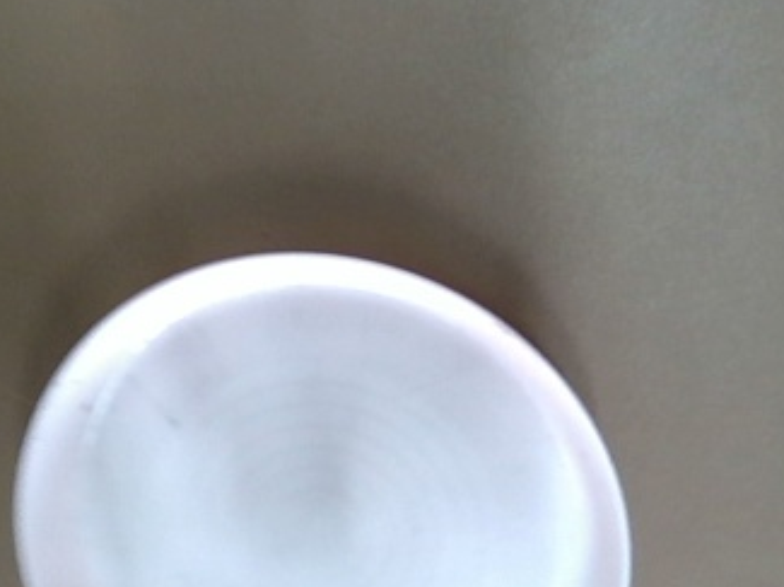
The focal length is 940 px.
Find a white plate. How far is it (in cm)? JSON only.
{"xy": [293, 431], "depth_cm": 28.0}
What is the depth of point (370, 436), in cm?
27.7
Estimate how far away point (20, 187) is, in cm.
27.8
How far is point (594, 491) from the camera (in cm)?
26.5
